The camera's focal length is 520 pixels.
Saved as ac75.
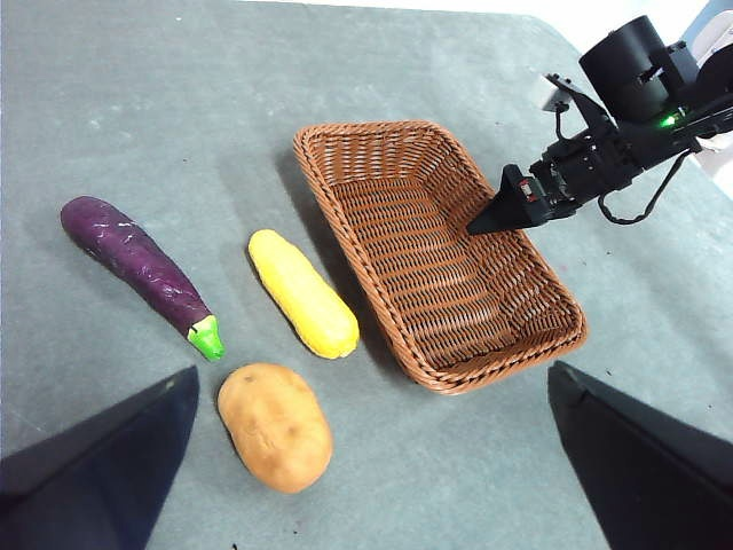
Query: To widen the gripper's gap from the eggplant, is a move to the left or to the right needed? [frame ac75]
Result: right
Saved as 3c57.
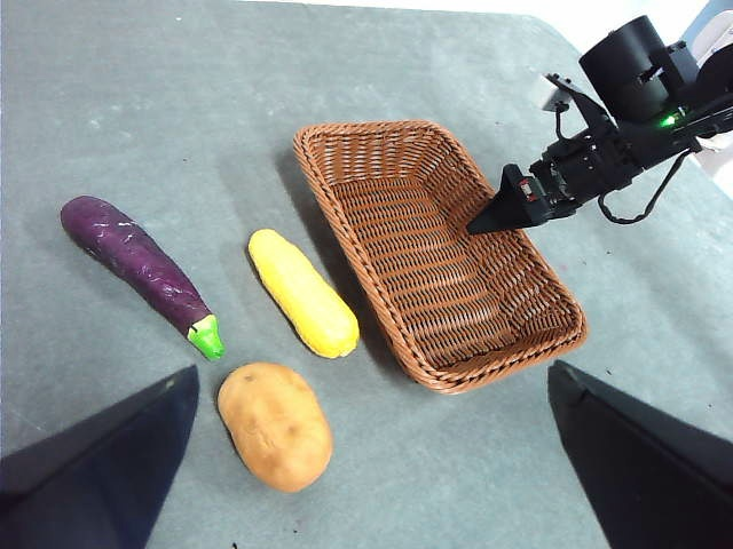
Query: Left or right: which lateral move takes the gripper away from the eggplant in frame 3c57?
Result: right
